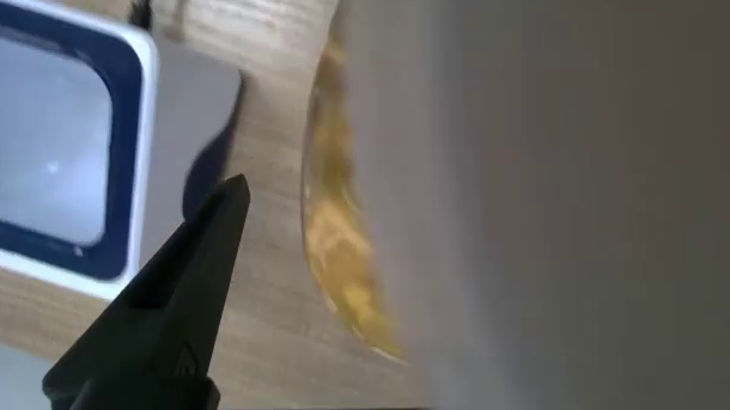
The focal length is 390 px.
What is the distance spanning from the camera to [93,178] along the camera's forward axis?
132 mm

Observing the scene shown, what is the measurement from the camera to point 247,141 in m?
0.190

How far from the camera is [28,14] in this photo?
4.68 inches

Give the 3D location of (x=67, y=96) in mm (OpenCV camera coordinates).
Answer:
(-95, -35, 124)

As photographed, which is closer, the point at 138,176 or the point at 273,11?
the point at 138,176

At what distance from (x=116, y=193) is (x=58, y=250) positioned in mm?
31

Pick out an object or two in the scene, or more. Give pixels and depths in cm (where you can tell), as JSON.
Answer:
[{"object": "bottle", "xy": [333, 232]}, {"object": "scanner", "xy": [58, 160], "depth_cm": 12.9}]

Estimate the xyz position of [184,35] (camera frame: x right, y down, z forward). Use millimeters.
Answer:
(-86, -81, 186)

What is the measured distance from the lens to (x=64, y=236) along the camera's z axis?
5.38 inches

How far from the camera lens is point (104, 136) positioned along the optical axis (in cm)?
12.9

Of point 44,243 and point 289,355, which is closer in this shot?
point 44,243

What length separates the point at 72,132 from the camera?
12.7cm

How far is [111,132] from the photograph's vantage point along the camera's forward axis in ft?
0.422

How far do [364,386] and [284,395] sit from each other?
4.4 centimetres

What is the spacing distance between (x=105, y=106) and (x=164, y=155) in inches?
1.02

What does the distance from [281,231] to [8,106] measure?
111 millimetres

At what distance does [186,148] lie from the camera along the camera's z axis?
0.163 m

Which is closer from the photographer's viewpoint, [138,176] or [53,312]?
[138,176]
